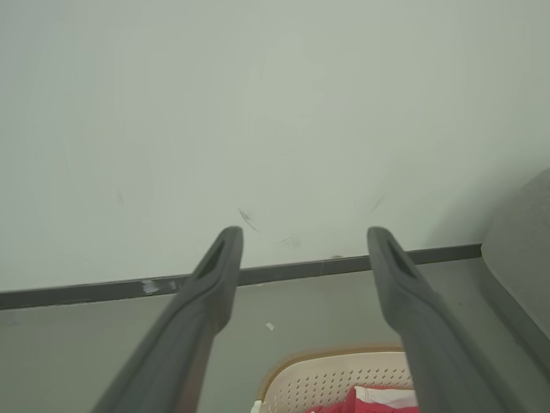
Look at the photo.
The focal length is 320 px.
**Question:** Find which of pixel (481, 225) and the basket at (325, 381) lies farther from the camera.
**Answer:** I think pixel (481, 225).

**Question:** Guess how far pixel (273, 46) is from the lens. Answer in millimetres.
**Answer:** 404 millimetres or so.

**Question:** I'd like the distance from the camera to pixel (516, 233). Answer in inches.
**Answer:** The depth is 19.2 inches.

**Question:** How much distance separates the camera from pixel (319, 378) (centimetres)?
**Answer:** Depth: 40.6 centimetres.

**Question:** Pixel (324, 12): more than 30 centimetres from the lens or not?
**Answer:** Yep.

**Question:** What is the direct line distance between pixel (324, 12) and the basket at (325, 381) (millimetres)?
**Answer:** approx 478 millimetres

